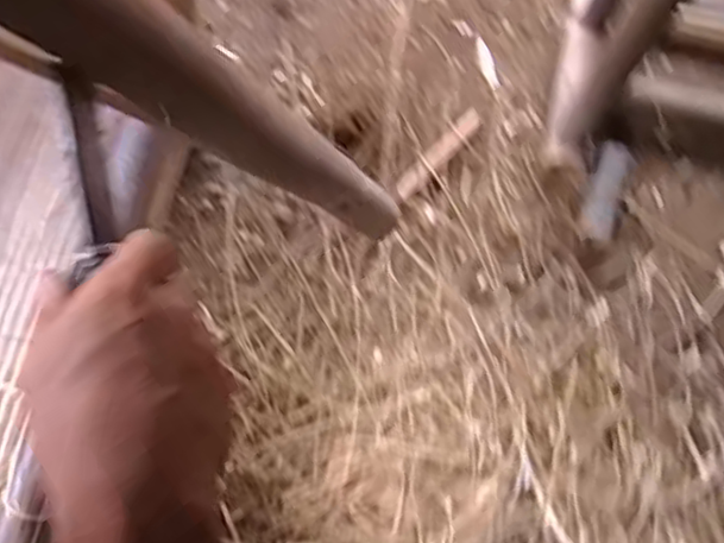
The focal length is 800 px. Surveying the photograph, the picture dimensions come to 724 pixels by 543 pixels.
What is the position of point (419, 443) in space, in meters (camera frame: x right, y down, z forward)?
(0.092, 0.279, 1.307)

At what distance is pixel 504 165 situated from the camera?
4.962ft

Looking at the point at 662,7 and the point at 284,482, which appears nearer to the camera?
the point at 662,7

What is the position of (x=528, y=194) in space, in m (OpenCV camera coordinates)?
(0.310, -0.145, 1.497)

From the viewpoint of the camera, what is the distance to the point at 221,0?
1570 millimetres

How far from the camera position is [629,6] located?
1098mm

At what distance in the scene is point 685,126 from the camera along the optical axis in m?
1.491

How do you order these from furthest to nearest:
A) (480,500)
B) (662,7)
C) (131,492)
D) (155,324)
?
(480,500) → (662,7) → (155,324) → (131,492)

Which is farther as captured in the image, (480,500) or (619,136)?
(619,136)

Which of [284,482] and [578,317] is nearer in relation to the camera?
[284,482]

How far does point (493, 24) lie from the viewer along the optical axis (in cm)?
161.0

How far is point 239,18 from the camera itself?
1561 millimetres

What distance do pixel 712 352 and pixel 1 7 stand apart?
1.352 meters

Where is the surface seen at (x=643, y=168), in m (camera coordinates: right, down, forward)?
(0.525, -0.194, 1.497)

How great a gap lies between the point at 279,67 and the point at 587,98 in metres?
0.580

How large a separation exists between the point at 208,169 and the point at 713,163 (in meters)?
0.946

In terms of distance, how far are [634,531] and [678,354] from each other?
1.030 feet

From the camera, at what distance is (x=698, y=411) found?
139.7cm

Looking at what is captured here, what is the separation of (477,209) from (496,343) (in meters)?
0.257

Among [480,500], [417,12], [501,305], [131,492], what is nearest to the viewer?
[131,492]

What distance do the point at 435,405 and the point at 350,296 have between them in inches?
9.44

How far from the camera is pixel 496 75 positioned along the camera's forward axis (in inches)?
61.16

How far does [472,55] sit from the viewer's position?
1.562 meters
